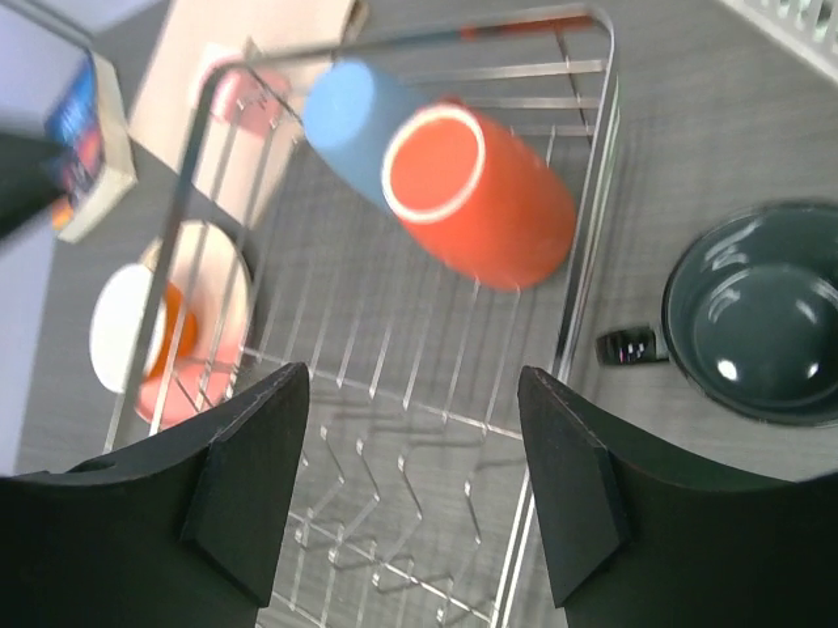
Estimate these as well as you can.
To check whether a tray fits between them, you run a ruler from the orange round mug at (473, 192) toward the dark grey mug at (749, 313). Which way in the picture does it point, left or right?
(A) right
(B) left
Answer: A
Which side of the gripper, right or left, faces away from the dark grey mug at (749, 313) in the camera image?
(A) left
(B) right
Answer: A
